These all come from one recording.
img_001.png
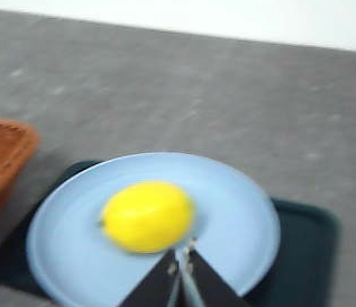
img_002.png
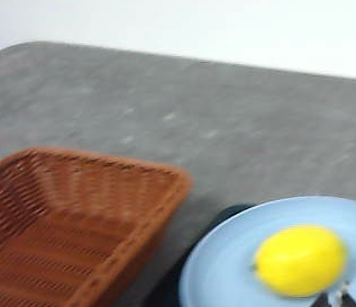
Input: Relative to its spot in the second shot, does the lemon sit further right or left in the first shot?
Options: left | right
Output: left
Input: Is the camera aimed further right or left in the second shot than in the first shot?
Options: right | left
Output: left
